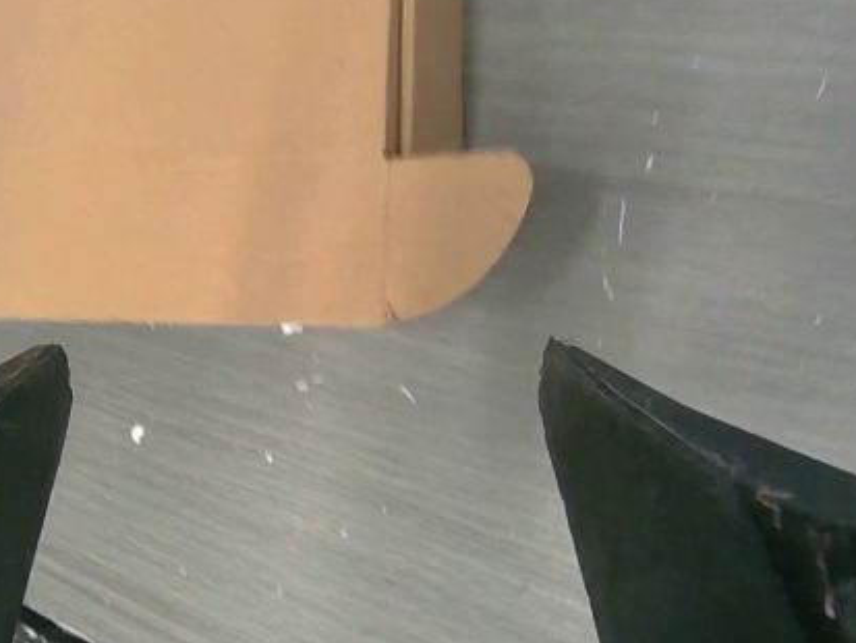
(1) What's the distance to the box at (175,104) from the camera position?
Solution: ~33.1 centimetres
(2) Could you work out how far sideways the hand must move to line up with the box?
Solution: left 5.2 centimetres
